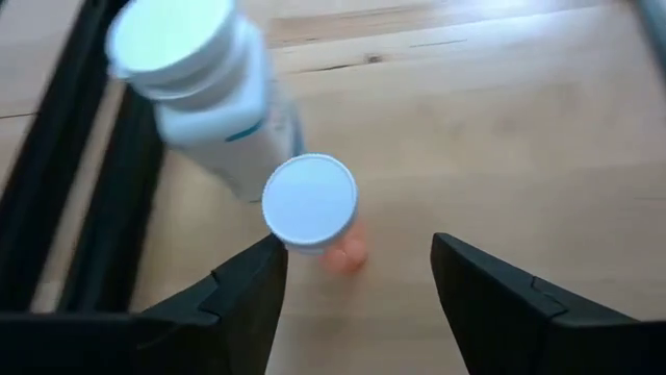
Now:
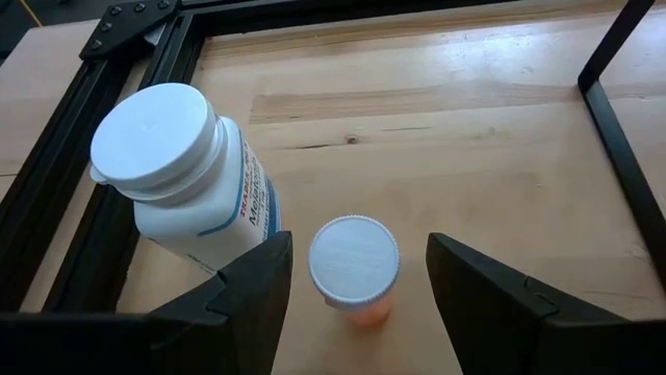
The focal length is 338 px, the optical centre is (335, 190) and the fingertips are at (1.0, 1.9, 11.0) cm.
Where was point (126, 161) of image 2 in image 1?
[147, 54]
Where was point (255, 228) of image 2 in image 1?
[282, 137]
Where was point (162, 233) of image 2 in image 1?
[189, 138]
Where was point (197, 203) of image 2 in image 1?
[222, 106]
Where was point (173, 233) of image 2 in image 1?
[199, 138]
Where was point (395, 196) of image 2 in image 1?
[424, 113]
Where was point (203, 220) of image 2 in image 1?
[230, 123]
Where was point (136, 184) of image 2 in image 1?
[159, 78]
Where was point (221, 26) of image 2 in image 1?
out of view
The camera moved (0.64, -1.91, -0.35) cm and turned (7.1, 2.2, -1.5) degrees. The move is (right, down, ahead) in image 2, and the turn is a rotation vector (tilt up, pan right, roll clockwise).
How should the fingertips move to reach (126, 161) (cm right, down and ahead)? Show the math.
In image 1: (147, 54)
Lens distortion: small
Corrected for the turn = (147, 54) rotated by (-7.1, -2.2, 1.5) degrees = (141, 93)
Shift in y = 93 − 161 = -68 px
Pixels from centre = 93 − 190 = -97 px
Depth = (focal length × move down − pixels from centre × move ahead) ÷ shift = (338 × (-1.91) − (-97) × (-0.35)) ÷ (-68) = (-645.58 − 33.95) ÷ (-68) = -679.53 ÷ (-68) = 10.0 cm
Right of the camera = (x − centre x) × depth ÷ focal length = (126 − 335) × 10.0 ÷ 338 = -6.2 cm
Down from the camera = (y − centre y) × depth ÷ focal length = (161 − 190) × 10.0 ÷ 338 = -0.9 cm
Offset = (right, down, depth) − fingertips = (-6.2, -0.9, 10.0) − (1.0, 1.9, 11.0) = (-7.2, -2.8, -1.0) cm
Between the fingers? no
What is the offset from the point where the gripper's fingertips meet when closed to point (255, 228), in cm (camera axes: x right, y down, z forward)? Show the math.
In image 1: (282, 137)
Lens distortion: small
Corrected for the turn = (282, 137) rotated by (-7.1, -2.2, 1.5) degrees = (270, 178)
Shift in y = 178 − 228 = -50 px
Pixels from centre = 178 − 190 = -12 px
Depth = (focal length × move down − pixels from centre × move ahead) ÷ shift = (338 × (-1.91) − (-12) × (-0.35)) ÷ (-50) = (-645.58 − 4.2) ÷ (-50) = -649.78 ÷ (-50) = 13.0 cm
Right of the camera = (x − centre x) × depth ÷ focal length = (255 − 335) × 13.0 ÷ 338 = -3.1 cm
Down from the camera = (y − centre y) × depth ÷ focal length = (228 − 190) × 13.0 ÷ 338 = 1.5 cm
Offset = (right, down, depth) − fingertips = (-3.1, 1.5, 13.0) − (1.0, 1.9, 11.0) = (-4.1, -0.4, 2.0) cm
Between the fingers? no
